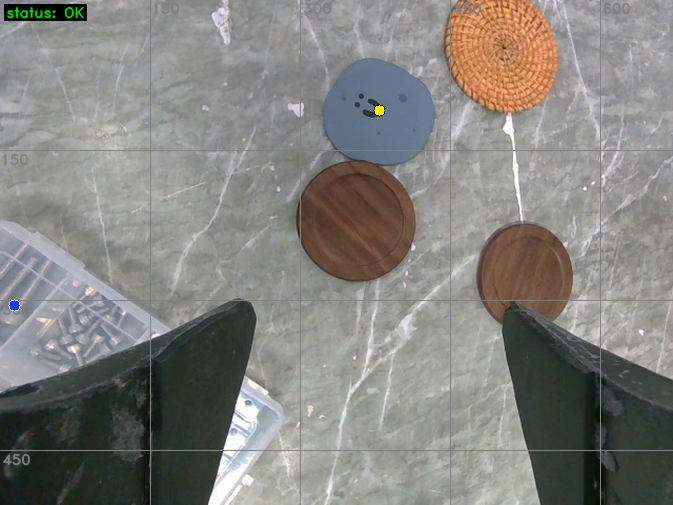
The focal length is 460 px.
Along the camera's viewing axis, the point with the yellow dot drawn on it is 35.3 centimetres out.
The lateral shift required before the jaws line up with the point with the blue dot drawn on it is 22.6 centimetres to the left.
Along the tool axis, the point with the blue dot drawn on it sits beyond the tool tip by 6.6 centimetres.
